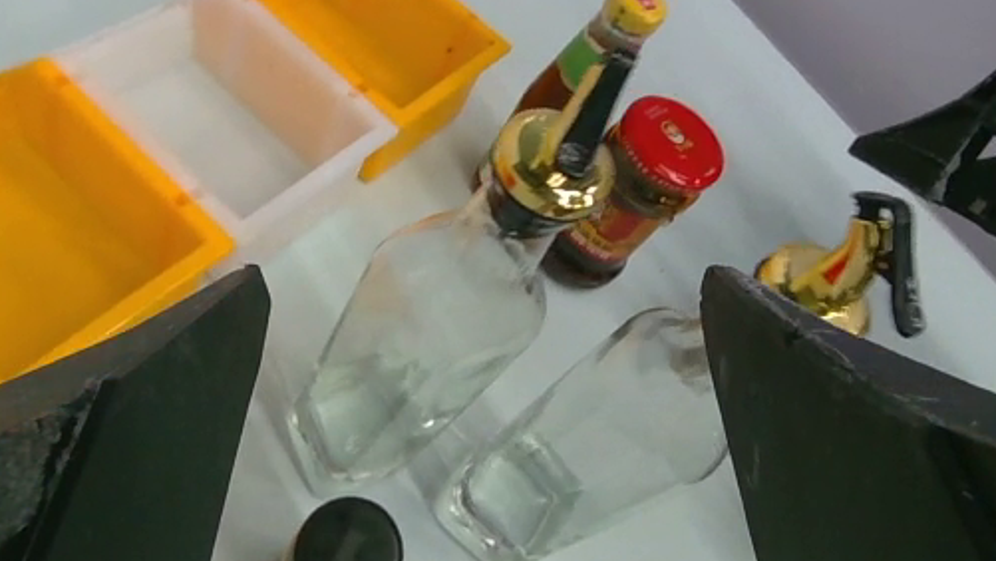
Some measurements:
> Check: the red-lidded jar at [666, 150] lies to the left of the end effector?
No.
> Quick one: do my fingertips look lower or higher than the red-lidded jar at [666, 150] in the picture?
The fingertips are lower in the picture.
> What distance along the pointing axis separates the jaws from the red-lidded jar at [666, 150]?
About 21.7 centimeters along the axis.
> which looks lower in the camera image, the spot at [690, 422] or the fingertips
In the camera image, the spot at [690, 422] appears lower than the fingertips.
